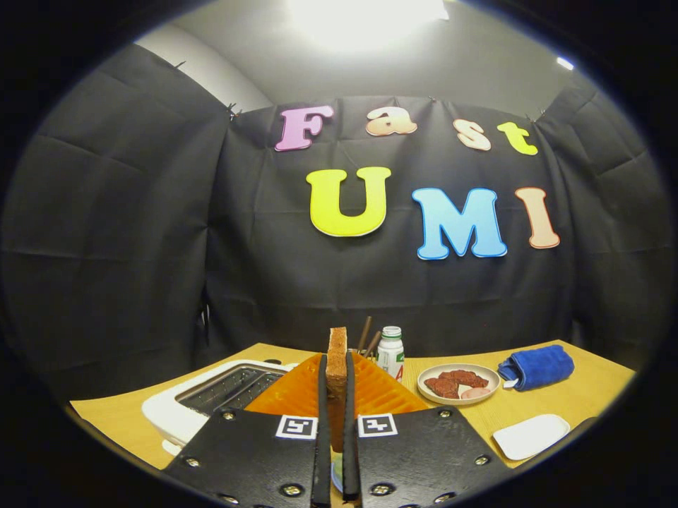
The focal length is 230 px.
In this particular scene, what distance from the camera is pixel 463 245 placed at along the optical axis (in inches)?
29.35

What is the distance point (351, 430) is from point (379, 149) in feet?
3.316

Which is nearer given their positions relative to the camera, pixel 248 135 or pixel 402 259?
pixel 402 259

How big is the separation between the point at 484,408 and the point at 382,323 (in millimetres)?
485

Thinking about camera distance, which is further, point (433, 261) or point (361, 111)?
point (361, 111)

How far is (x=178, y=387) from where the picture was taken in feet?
0.592

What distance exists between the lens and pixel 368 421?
2.35 inches

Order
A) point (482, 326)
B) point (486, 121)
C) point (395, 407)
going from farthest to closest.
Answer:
1. point (486, 121)
2. point (482, 326)
3. point (395, 407)

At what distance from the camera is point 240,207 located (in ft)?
2.931

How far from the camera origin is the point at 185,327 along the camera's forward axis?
0.755m

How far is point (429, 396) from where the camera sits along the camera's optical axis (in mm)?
374

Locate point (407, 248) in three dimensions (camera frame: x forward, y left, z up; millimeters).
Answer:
(781, -237, 22)

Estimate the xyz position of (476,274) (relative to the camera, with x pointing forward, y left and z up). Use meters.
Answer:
(0.721, -0.490, -0.081)

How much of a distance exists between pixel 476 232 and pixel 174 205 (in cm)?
116.5

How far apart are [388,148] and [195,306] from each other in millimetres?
1119

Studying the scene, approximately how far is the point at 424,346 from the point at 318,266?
505 mm

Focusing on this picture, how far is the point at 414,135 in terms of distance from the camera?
0.855 meters

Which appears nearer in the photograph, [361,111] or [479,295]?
[479,295]

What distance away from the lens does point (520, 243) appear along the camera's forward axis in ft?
2.287

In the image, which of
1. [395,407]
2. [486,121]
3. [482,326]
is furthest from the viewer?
[486,121]

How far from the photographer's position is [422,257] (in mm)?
767

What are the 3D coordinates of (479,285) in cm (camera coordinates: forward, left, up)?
(71.2, -50.4, -12.4)

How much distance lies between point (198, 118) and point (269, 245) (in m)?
0.833
